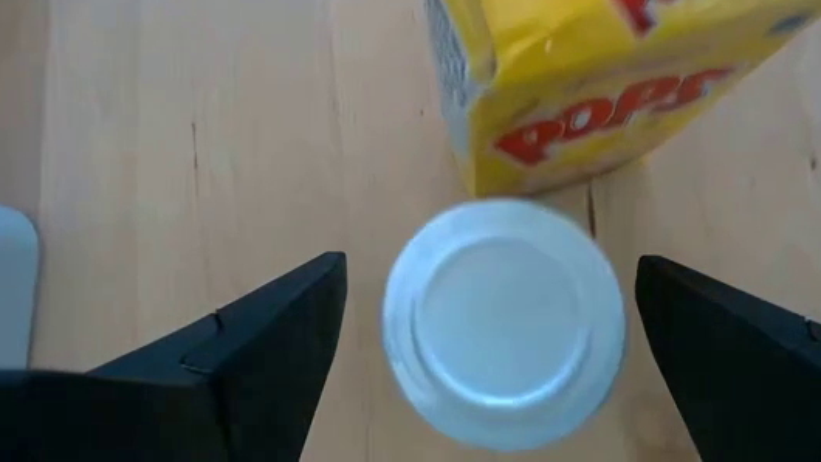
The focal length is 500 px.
The white lid at column 505, row 307 — depth?
Answer: roughly 91 millimetres
